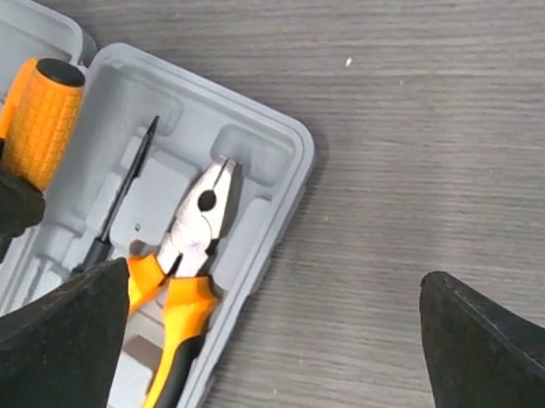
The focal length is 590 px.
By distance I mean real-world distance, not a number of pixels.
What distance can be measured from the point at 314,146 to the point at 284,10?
7.7 cm

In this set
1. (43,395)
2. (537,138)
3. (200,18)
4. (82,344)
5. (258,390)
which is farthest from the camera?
(200,18)

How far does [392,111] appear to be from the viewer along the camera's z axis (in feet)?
0.88

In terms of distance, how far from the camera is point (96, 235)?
28.9 cm

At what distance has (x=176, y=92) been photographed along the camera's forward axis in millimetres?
283

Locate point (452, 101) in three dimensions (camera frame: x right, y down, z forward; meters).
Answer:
(0.080, -0.045, 0.260)

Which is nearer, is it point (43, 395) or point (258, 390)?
point (43, 395)

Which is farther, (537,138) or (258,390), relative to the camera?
(258,390)

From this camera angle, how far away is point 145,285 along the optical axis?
0.27 metres

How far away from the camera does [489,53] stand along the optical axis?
25.6 cm

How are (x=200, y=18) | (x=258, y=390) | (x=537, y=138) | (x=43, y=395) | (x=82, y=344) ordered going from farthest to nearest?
1. (x=200, y=18)
2. (x=258, y=390)
3. (x=537, y=138)
4. (x=82, y=344)
5. (x=43, y=395)

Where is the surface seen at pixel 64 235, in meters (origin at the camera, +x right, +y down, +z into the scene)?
(-0.104, 0.016, 0.298)

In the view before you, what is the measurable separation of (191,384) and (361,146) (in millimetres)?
131

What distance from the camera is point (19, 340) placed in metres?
0.09

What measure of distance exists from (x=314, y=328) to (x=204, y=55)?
0.14 metres

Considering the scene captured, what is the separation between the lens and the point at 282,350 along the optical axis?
27.5 centimetres

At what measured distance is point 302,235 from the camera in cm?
27.6

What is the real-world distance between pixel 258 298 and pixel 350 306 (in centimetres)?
4.4

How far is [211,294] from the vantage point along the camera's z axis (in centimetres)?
27.0

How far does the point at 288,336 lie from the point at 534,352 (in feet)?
0.63

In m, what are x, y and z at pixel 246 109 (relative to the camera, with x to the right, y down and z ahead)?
(-0.011, -0.041, 0.262)

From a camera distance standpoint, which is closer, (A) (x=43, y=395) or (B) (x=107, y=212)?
(A) (x=43, y=395)

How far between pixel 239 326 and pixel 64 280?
90 mm
